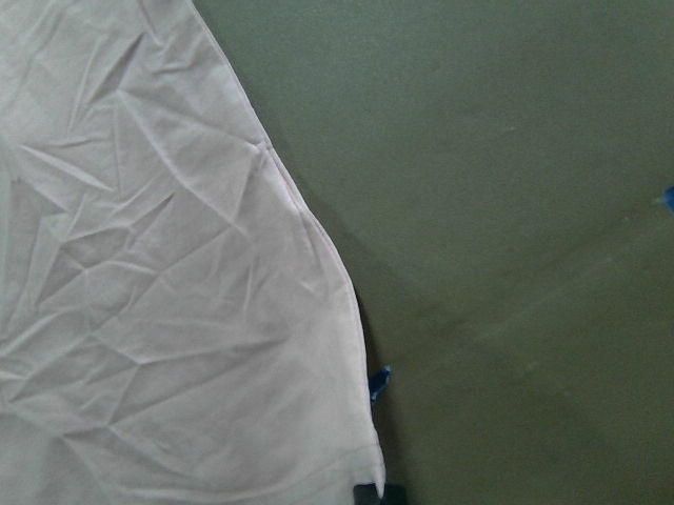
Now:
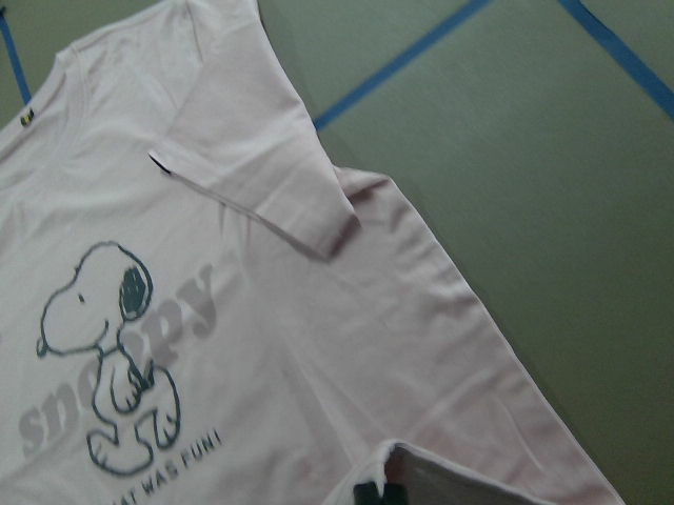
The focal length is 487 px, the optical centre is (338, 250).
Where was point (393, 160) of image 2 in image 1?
out of view
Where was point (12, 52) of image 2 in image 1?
out of view
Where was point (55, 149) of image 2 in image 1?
out of view
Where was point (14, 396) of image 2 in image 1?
out of view
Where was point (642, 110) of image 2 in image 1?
out of view
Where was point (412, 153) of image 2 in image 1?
out of view
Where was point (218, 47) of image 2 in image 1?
out of view
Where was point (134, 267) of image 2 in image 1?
out of view
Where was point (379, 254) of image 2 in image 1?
out of view
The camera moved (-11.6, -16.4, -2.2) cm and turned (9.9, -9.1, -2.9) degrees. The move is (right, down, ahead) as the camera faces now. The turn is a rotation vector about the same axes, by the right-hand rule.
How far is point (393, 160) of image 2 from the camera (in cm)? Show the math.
Same point in image 1: out of view, so can't triangulate
Estimated depth ≈ 32.0 cm
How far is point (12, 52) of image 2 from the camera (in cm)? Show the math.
Same point in image 1: out of view, so can't triangulate
Estimated depth ≈ 49.2 cm
